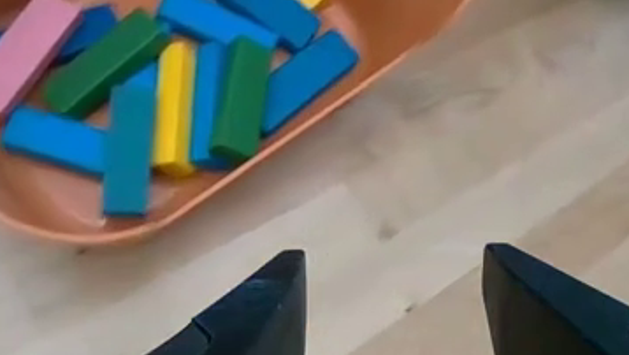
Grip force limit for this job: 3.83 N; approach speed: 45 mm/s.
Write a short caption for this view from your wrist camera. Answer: Colorful blocks in an orange-brown tray
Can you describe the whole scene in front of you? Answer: An orange-brown tray with rounded corners holds a jumble of rectangular blocks in blue, green, yellow, pink and teal. It sits on a pale surface with a wood-grain look. The two dark fingers of your gripper show at the bottom of the view, with nothing between them but the bare surface.
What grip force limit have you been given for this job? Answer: 3.83 N
Which is the far one, the flat bars at <180, 79> or pixel <477, 157>? Answer: Pixel <477, 157>, by depth.
